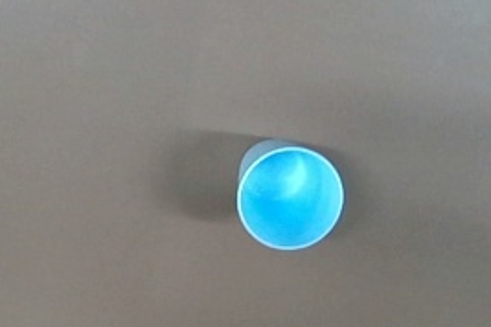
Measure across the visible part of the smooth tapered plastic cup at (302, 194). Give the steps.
Real span ≈ 8.4 cm
Edge pixels: (238, 194), (342, 194)
Span in pixels = 342 − 238 = 104 px
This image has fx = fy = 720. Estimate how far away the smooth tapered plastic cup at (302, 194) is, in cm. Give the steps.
Distance = focal length × real span ÷ span in pixels = 720 × 8.4 ÷ 104 = 58.2 cm
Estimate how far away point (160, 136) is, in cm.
59.7
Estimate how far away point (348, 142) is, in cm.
59.6
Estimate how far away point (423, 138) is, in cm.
59.5
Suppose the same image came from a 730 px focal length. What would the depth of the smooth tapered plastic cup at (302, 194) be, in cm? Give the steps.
Distance = focal length × real span ÷ span in pixels = 730 × 8.4 ÷ 104 = 59.0 cm
